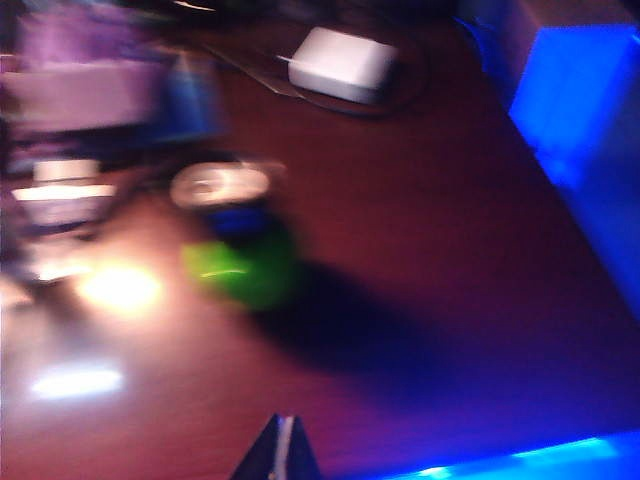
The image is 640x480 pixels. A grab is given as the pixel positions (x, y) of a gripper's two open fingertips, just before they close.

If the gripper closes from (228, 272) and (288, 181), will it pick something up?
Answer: Yes

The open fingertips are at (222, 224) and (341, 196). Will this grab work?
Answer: No

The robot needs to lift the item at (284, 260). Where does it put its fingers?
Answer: [[188, 247], [294, 215]]

